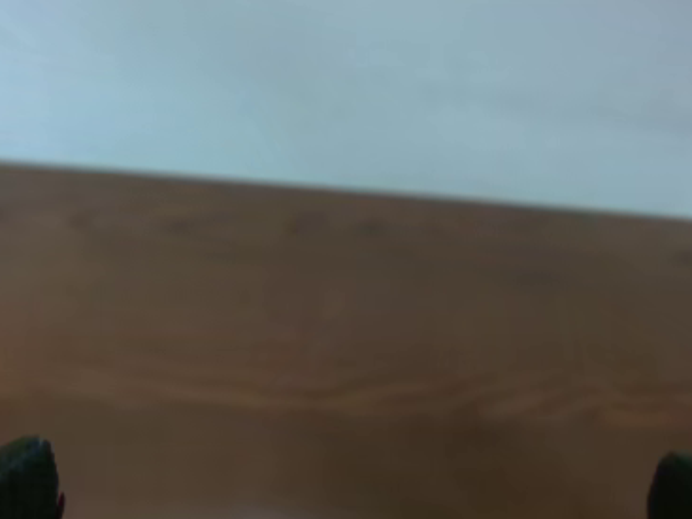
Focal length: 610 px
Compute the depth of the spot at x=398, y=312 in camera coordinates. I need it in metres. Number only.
0.618

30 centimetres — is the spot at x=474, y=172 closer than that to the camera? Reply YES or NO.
NO.

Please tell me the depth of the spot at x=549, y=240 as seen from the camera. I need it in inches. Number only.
29.2

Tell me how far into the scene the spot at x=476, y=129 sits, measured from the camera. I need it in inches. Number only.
29.6

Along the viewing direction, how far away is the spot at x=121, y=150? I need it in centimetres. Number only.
76.8

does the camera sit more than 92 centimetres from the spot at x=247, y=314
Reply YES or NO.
NO.

